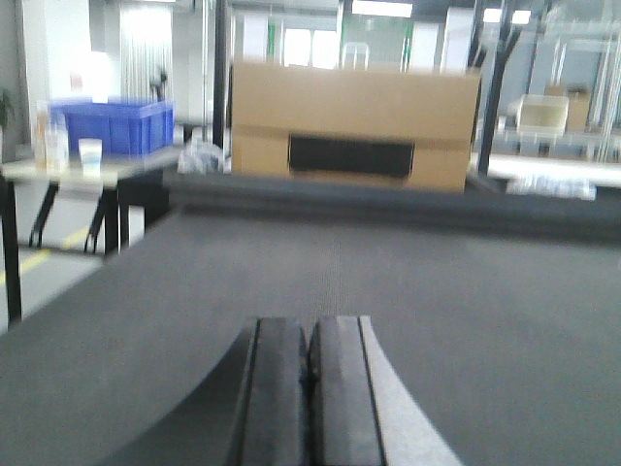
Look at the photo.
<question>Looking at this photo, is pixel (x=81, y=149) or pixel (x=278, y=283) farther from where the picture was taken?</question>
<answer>pixel (x=81, y=149)</answer>
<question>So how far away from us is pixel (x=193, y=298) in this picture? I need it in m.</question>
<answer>0.570 metres</answer>
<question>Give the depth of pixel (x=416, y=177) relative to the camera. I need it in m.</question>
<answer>0.939 metres</answer>
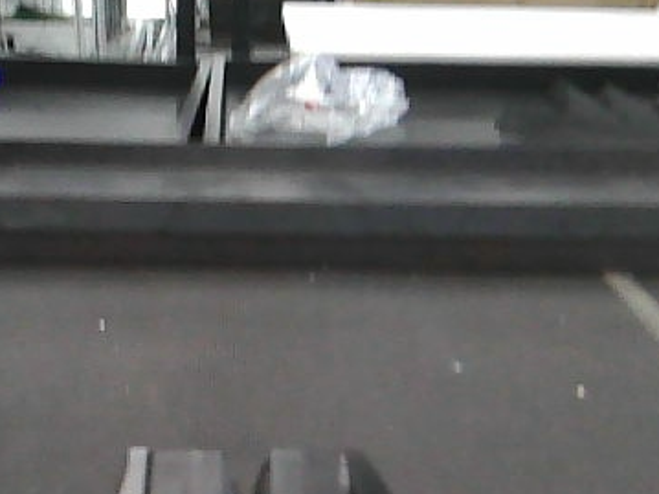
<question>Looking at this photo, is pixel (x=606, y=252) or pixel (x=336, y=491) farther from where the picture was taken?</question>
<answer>pixel (x=606, y=252)</answer>
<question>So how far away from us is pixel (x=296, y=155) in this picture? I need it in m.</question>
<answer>1.135 metres</answer>
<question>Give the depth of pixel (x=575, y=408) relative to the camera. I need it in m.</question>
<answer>0.713 metres</answer>
